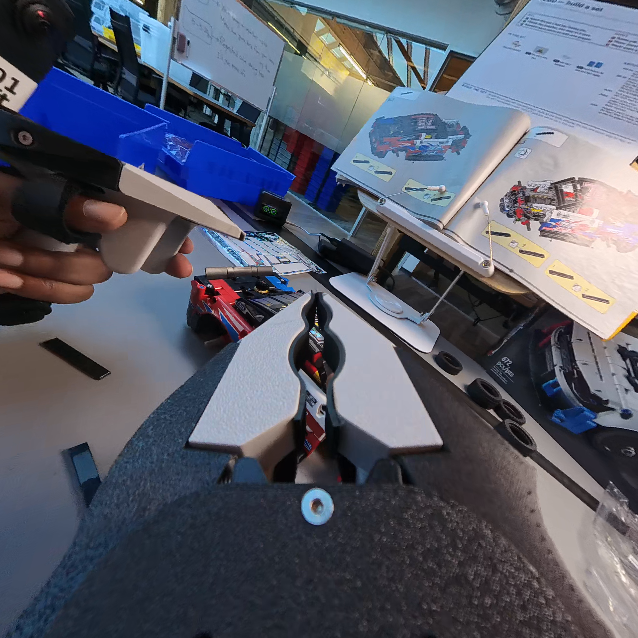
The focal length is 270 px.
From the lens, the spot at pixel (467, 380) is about 44.2 centimeters away.
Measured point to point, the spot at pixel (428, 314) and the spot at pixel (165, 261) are 45.1 centimeters apart.
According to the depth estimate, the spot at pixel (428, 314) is 51.0 centimeters from the camera.
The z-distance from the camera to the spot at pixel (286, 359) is 8.9 centimeters.
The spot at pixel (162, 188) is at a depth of 14.6 centimeters.
